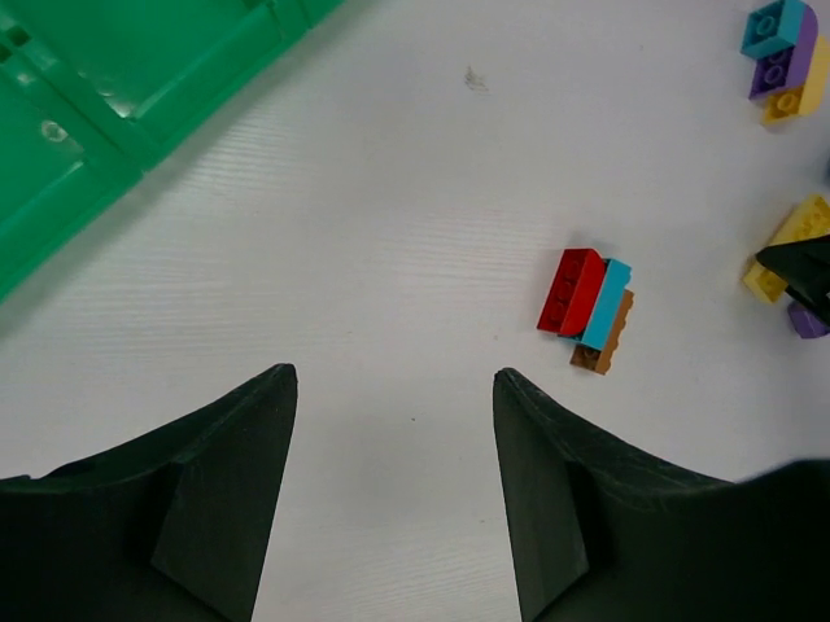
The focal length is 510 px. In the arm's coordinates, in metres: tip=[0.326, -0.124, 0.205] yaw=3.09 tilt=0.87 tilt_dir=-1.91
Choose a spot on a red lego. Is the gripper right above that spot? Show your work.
Red lego: pixel (575, 290)
Spot straight below the gripper: (310, 328)
Gap right in the image ≈ 0.175 m
Gap up in the image ≈ 0.025 m
Image right, in the arm's axes = (cos(yaw), sin(yaw)) = (cos(3.09), sin(3.09)) = (-0.999, 0.052)
Image up, in the arm's axes = (-sin(yaw), cos(yaw)) = (-0.052, -0.999)
Move = gap right · image right + gap up · image up = 0.175 · (-0.999, 0.052) + 0.025 · (-0.052, -0.999) = (-0.176, -0.016) m
Goal = tip + move = (0.326, -0.124) + (-0.176, -0.016) = (0.150, -0.140) m
Distance to move = √((-0.176)² + (-0.016)²) = 0.177 m
Lined up (within 0.02 m)? 0.177 ≥ 0.02, so no
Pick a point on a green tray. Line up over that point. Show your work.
Green tray: pixel (108, 80)
Spot straight below the gripper: (310, 328)
Gap right in the image ≈ -0.111 m
Gap up in the image ≈ 0.140 m
Image right, in the arm's axes = (cos(yaw), sin(yaw)) = (cos(3.09), sin(3.09)) = (-0.999, 0.052)
Image up, in the arm's axes = (-sin(yaw), cos(yaw)) = (-0.052, -0.999)
Move = gap right · image right + gap up · image up = -0.111 · (-0.999, 0.052) + 0.140 · (-0.052, -0.999) = (0.104, -0.146) m
Goal = tip + move = (0.326, -0.124) + (0.104, -0.146) = (0.430, -0.270) m
Distance to move = √(0.104² + (-0.146)²) = 0.179 m
Lined up before moving (within 0.02 m)? 0.179 ≥ 0.02, so no
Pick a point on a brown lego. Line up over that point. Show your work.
Brown lego: pixel (589, 359)
Spot straight below the gripper: (310, 328)
Gap right in the image ≈ 0.202 m
Gap up in the image ≈ -0.026 m
Image right, in the arm's axes = (cos(yaw), sin(yaw)) = (cos(3.09), sin(3.09)) = (-0.999, 0.052)
Image up, in the arm's axes = (-sin(yaw), cos(yaw)) = (-0.052, -0.999)
Move = gap right · image right + gap up · image up = 0.202 · (-0.999, 0.052) + (-0.026) · (-0.052, -0.999) = (-0.200, 0.036) m
Goal = tip + move = (0.326, -0.124) + (-0.200, 0.036) = (0.126, -0.088) m
Distance to move = √((-0.200)² + 0.036²) = 0.203 m
Lined up before moving (within 0.02 m)? 0.203 ≥ 0.02, so no
